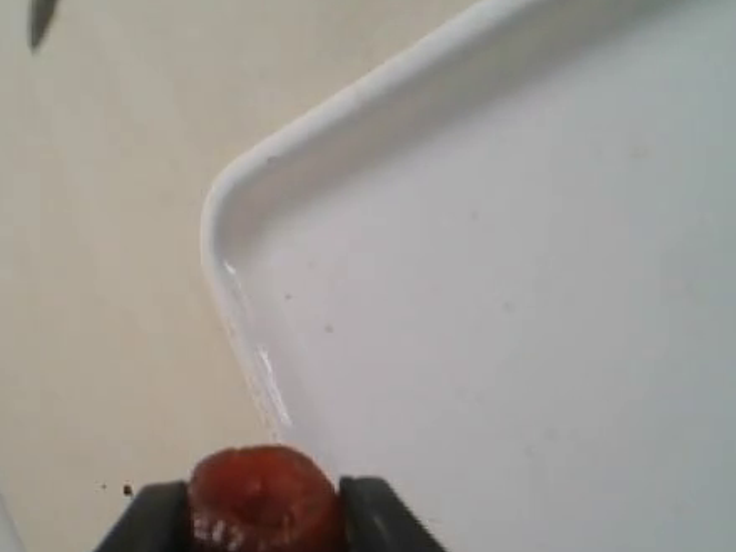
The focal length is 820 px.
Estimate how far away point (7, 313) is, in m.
0.360
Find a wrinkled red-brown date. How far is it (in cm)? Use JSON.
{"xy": [266, 511], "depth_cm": 10.5}
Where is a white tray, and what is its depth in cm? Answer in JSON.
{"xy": [500, 271], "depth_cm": 19.8}
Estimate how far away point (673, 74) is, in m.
0.164
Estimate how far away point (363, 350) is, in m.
0.231
